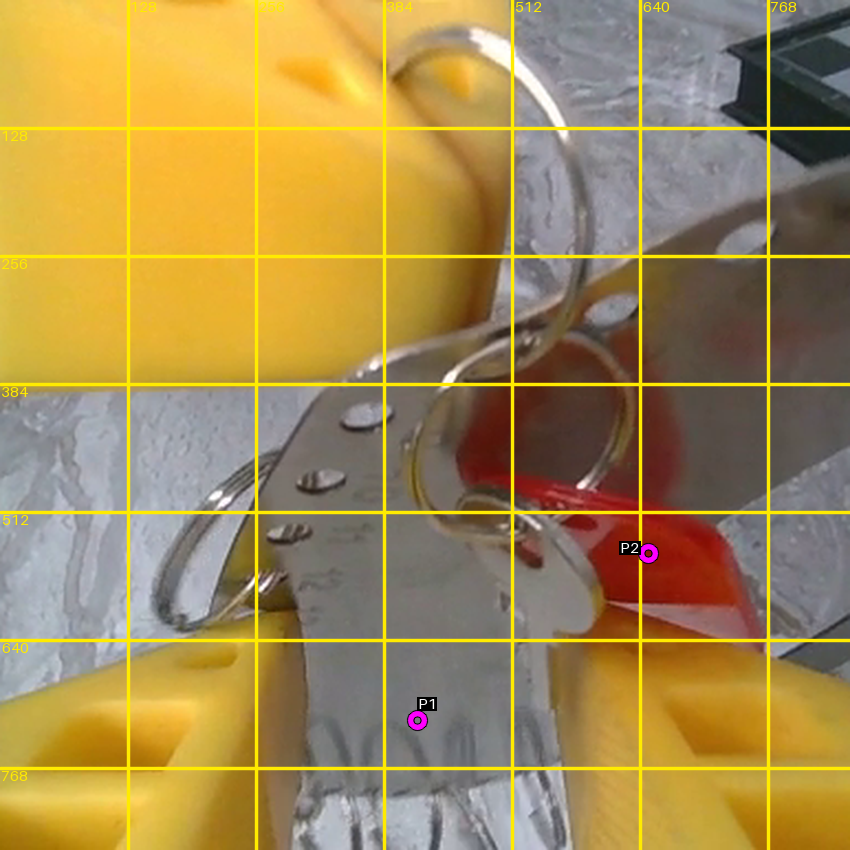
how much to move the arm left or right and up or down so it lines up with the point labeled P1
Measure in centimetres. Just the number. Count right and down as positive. -0.1, 1.3
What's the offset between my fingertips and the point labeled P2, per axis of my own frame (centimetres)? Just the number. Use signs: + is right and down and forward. 2.0, -1.9, -0.7
